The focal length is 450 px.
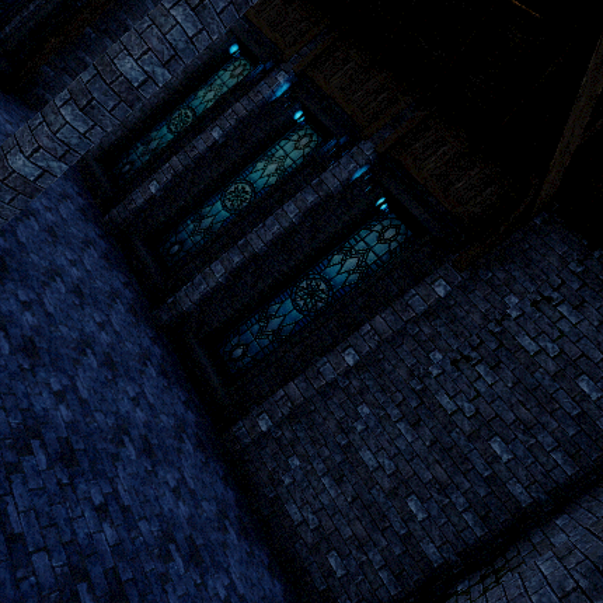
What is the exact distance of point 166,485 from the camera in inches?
246

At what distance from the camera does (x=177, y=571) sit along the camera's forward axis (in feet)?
17.7

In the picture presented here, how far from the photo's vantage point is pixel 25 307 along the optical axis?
6029 mm

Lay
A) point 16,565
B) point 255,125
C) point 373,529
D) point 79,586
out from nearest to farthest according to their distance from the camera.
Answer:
point 16,565
point 79,586
point 373,529
point 255,125

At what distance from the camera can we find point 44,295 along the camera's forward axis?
6.59m

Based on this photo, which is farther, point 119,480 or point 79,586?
point 119,480

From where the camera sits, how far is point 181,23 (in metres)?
4.60

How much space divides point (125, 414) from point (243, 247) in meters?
4.07

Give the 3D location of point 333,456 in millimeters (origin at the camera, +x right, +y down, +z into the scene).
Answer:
(503, 2568, 7723)

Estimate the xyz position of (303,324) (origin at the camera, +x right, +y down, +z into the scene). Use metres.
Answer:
(0.02, 0.43, 8.90)

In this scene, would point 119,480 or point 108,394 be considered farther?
point 108,394

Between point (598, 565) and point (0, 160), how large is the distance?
6.87 meters

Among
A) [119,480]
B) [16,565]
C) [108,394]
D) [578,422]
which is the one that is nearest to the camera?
[16,565]

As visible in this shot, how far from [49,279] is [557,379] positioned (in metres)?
8.02

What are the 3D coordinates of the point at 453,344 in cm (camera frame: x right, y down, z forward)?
(247, 67, 758)

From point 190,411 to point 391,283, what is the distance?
438 centimetres

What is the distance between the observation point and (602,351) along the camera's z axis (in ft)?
22.8

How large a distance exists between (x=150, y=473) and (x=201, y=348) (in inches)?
129

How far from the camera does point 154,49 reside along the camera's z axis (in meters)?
4.65

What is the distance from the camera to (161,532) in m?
5.59

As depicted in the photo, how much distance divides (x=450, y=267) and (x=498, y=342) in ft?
4.72

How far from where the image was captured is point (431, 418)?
7.42 m
